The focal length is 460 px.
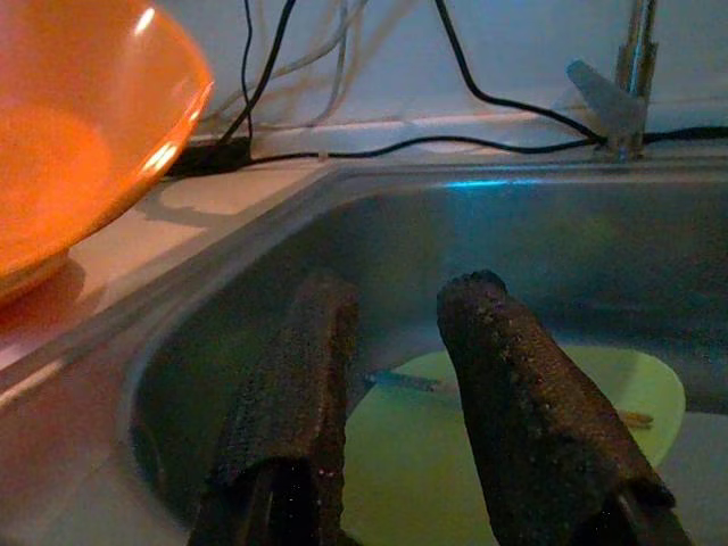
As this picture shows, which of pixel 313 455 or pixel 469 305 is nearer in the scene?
pixel 313 455

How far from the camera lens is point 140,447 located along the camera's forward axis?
0.15m

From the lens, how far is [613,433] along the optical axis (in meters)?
0.06

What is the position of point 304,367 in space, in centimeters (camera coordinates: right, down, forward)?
(-0.9, 1.5, 6.7)

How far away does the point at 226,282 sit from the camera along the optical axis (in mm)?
262

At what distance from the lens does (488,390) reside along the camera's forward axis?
0.246 feet

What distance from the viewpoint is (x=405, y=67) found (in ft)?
1.50

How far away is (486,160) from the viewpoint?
1.395 feet

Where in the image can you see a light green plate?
(638, 381)

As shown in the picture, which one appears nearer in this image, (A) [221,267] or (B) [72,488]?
(B) [72,488]

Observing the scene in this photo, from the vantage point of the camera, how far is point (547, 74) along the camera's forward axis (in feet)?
1.34

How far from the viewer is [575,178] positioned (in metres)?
0.36

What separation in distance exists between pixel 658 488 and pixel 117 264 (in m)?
0.31

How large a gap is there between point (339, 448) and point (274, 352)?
17 millimetres

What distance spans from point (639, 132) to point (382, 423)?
0.979ft

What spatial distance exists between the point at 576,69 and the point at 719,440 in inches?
10.59

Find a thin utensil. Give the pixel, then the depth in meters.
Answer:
(403,381), 0.385 meters

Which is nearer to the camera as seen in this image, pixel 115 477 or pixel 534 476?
pixel 534 476

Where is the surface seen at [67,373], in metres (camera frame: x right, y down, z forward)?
(-0.118, 0.042, 0.182)
